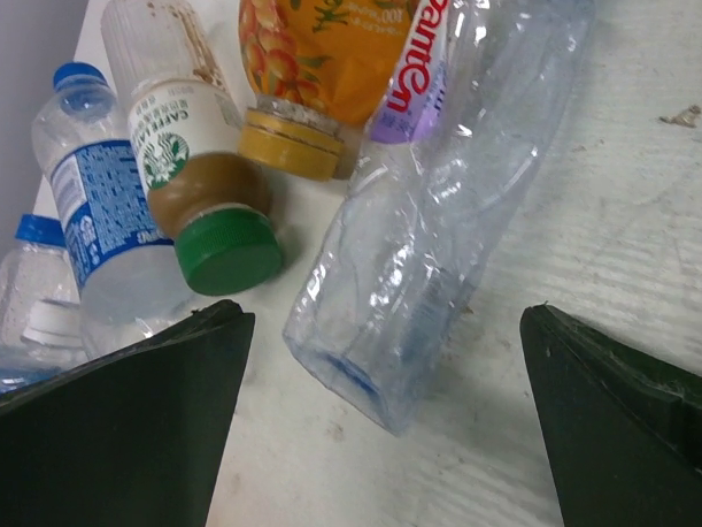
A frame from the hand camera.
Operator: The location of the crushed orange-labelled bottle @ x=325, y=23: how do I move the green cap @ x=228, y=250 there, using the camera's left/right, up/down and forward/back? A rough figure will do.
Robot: 2 inches to the right, 3 inches up and 1 inch back
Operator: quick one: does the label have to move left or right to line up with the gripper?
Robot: Right
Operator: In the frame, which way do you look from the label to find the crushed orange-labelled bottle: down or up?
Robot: Up
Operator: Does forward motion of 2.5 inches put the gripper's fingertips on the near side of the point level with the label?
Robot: Yes
